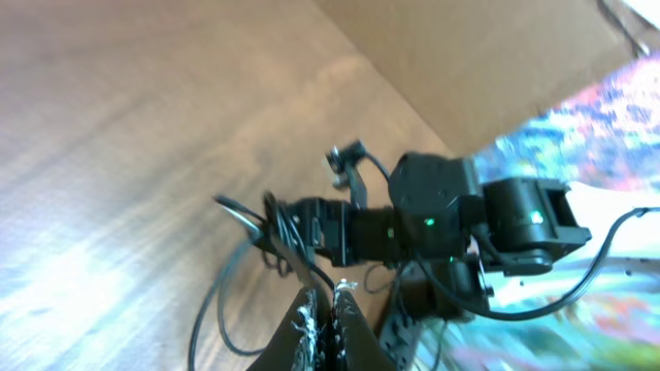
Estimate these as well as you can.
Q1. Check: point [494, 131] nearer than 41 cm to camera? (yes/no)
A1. no

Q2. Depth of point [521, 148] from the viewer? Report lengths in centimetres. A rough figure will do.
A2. Roughly 92 cm from the viewpoint.

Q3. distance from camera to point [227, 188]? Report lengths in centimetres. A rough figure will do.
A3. 48 cm or so.

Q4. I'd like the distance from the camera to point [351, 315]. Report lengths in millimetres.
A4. Roughly 74 mm from the viewpoint.

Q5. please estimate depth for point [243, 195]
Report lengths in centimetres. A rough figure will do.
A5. Close to 49 cm.

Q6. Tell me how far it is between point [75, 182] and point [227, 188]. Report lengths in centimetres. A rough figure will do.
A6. I get 18 cm.

